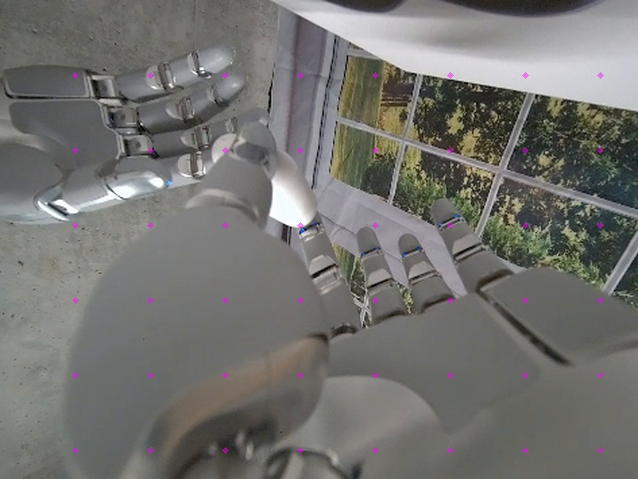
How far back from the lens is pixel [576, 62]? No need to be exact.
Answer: 14cm
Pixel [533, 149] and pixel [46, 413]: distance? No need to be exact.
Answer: 135cm
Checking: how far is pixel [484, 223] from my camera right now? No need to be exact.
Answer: 50cm
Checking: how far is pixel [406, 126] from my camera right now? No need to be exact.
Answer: 58cm
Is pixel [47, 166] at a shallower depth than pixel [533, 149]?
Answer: yes
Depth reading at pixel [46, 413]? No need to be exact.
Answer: 96cm
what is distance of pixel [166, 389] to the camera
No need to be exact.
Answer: 4cm
